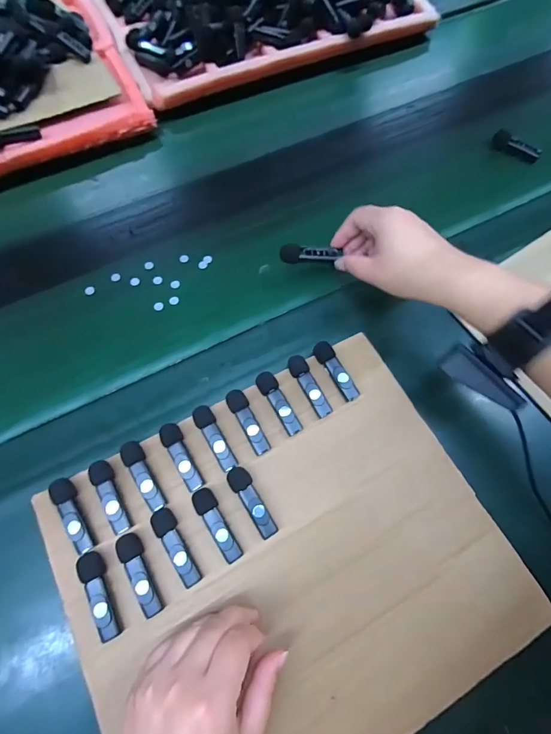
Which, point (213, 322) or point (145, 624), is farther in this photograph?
point (213, 322)

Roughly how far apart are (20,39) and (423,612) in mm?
805

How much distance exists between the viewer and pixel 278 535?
328 mm

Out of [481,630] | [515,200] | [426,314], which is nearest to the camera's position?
[481,630]

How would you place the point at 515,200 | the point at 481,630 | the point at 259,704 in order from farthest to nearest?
the point at 515,200, the point at 481,630, the point at 259,704

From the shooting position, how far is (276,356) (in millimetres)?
385

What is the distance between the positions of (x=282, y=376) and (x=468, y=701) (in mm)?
296

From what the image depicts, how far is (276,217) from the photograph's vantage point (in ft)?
1.57

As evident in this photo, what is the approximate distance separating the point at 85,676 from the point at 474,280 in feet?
1.40

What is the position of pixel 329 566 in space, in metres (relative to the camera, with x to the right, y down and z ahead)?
(0.046, 0.171, 0.321)

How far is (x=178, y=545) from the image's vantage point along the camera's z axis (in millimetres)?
309

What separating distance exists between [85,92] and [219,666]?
66.2cm

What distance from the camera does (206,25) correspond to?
52.2 cm

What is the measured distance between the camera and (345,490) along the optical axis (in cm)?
34.5

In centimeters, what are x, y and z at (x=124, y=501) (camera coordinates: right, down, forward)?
(-13.3, 11.8, 32.8)

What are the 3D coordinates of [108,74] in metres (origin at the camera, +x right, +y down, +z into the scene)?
(-0.234, -0.411, 0.525)

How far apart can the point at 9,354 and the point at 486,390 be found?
0.47 metres

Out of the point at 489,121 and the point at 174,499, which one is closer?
the point at 174,499

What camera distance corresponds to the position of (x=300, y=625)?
0.30 metres

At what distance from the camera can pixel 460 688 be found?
28.6cm

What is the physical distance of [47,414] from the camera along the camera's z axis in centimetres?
37.4

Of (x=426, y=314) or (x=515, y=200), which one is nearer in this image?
(x=426, y=314)

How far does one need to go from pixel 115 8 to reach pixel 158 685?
880 millimetres
